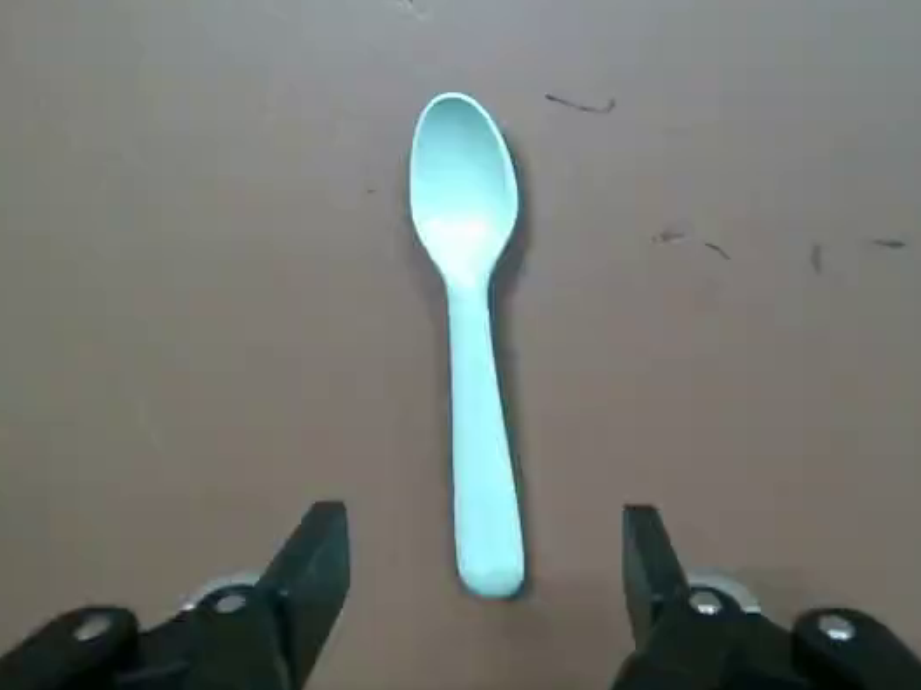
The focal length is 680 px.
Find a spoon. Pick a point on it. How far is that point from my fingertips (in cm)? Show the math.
Where the fingertips would meet: pixel (489, 526), depth ≈ 15.6 cm
Spoon: pixel (472, 338), depth ≈ 21.0 cm
Forward = object depth - fingertip depth = 21.0 - 15.6 = 5.4 cm
Right of the fingertips ≈ -0.8 cm
Down from the fingertips ≈ -4.0 cm
Straight-line distance = sqrt(forward^2 + right^2 + down^2) = sqrt(5.4^2 + (-0.8)^2 + (-4.0)^2) = 6.8 cm
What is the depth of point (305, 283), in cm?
22.7
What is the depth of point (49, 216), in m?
0.245
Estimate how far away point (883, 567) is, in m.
0.199
